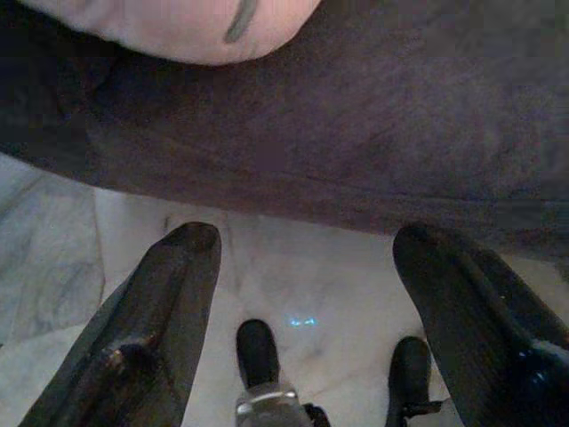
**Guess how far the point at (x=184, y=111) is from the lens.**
~268 millimeters

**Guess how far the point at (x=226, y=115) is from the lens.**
~268 millimeters

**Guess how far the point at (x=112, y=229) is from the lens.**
~675 millimeters

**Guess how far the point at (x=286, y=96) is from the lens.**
~262 millimeters

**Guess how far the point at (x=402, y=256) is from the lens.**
~100 millimeters

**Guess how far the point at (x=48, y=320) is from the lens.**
~641 millimeters

